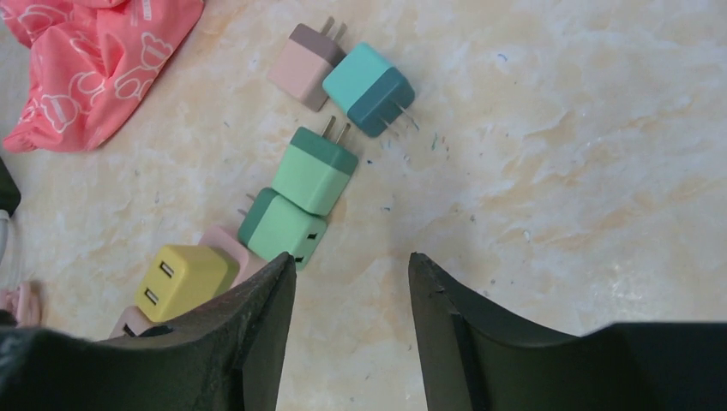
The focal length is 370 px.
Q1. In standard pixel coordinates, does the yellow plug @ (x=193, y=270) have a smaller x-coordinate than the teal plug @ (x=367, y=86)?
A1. yes

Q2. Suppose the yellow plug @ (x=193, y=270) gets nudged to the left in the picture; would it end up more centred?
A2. no

